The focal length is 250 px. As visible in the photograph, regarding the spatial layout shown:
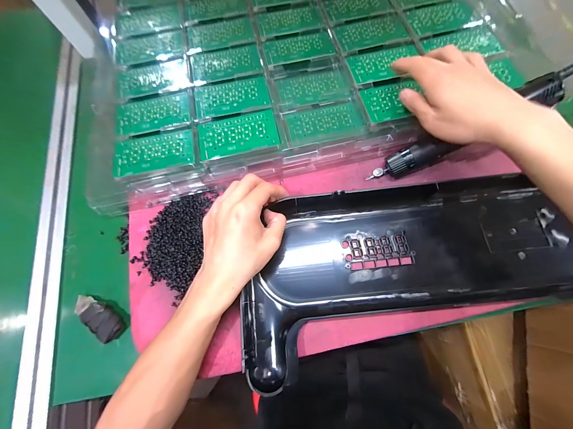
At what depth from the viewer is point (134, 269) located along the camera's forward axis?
12.96 inches

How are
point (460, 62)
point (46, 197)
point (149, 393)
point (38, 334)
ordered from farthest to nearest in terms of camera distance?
point (46, 197) → point (38, 334) → point (460, 62) → point (149, 393)

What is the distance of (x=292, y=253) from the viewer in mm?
319

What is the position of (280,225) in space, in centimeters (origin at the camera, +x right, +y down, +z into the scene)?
(-0.7, 1.2, 28.4)

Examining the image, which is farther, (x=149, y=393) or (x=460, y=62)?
(x=460, y=62)

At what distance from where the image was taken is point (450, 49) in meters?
0.288

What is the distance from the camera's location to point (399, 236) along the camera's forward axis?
325 millimetres

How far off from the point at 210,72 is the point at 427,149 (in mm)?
331

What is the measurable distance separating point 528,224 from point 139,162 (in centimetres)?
51.8

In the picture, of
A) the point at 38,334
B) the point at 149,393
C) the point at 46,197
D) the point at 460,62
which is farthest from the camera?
the point at 46,197

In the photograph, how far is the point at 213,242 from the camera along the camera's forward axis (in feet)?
0.857

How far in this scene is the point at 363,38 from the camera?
39.1 centimetres

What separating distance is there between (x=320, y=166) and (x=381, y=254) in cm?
14.8

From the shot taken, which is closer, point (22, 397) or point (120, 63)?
point (22, 397)

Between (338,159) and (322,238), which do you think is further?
(338,159)

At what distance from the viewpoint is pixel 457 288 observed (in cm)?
30.2

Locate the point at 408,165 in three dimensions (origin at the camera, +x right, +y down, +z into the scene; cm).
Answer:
(16.2, -6.5, 33.1)

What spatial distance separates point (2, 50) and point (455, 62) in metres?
1.445

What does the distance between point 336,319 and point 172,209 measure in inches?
10.22

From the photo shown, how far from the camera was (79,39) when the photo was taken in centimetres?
41.5

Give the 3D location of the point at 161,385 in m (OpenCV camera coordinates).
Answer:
(-0.123, 0.169, 0.246)

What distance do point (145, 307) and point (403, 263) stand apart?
32.7 cm

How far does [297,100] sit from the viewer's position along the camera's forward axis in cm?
37.5
